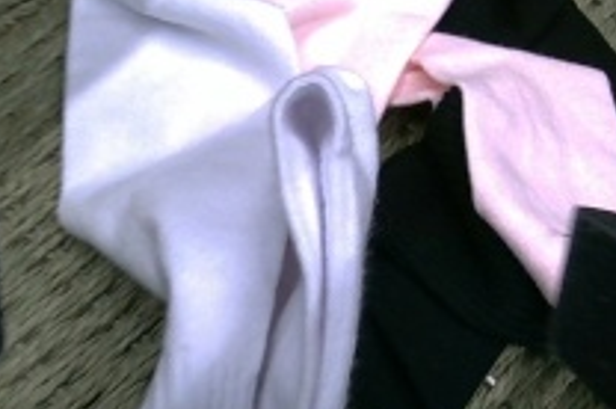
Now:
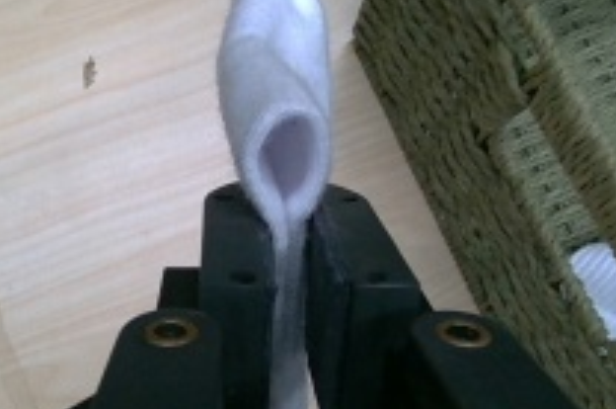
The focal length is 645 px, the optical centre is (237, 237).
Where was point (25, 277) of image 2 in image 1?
out of view
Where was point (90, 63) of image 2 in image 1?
out of view
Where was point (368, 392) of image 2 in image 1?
on the gripper
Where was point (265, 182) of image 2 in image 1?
moved
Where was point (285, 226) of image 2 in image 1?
moved
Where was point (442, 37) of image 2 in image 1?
out of view
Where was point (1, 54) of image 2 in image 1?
out of view
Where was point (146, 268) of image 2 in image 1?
out of view
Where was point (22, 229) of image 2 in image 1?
out of view
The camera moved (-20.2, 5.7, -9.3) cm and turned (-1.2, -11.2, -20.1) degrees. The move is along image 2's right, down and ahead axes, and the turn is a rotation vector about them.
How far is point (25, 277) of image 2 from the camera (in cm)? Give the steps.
Same point in image 1: out of view, so can't triangulate
Estimated depth ≈ 28.7 cm
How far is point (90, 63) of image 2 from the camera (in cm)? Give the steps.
Same point in image 1: out of view, so can't triangulate
Estimated depth ≈ 31.3 cm
